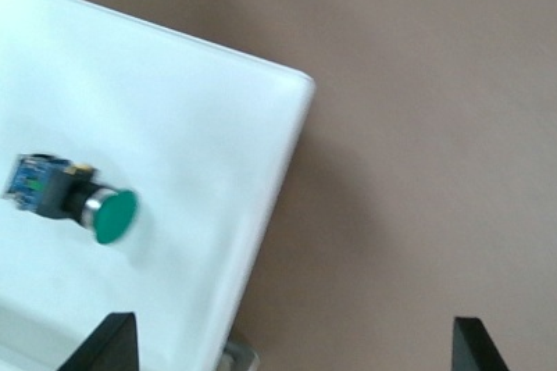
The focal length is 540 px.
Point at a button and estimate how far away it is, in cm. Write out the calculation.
Position in the image: (71, 195)
Edge pixels: (12, 170), (133, 220)
Size in pixels = √((133 − 12)² + (220 − 170)²) = 131 px
Actual size ≈ 8.6 cm
Distance from the camera = focal length × actual size ÷ size in pixels = 540 × 8.6 ÷ 131 = 35.5 cm
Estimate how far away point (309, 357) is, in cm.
43.4
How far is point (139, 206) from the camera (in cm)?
36.6
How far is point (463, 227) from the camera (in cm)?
41.9
